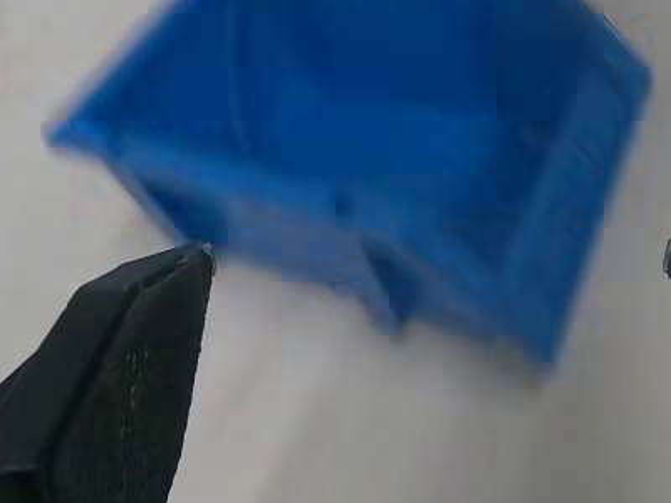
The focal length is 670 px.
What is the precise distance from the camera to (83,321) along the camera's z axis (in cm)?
7.4

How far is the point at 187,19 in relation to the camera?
282 millimetres

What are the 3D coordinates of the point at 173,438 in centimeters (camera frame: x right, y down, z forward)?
(-2.0, 2.3, 8.7)

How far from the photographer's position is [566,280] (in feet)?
0.666

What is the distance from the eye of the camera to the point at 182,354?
91 millimetres

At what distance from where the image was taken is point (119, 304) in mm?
75

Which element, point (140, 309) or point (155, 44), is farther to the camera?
point (155, 44)

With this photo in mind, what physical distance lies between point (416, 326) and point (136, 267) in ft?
0.588

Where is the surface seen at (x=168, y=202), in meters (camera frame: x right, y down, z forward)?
(-0.066, -0.020, 0.271)

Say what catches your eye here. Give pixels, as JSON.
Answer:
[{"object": "bin", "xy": [356, 160]}]

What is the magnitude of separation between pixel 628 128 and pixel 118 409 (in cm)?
20.6

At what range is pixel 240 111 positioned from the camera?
32.0cm

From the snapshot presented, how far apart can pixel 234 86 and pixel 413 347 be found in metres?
0.151

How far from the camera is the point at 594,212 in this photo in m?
0.212

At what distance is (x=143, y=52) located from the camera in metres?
0.270

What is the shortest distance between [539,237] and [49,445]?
162 mm
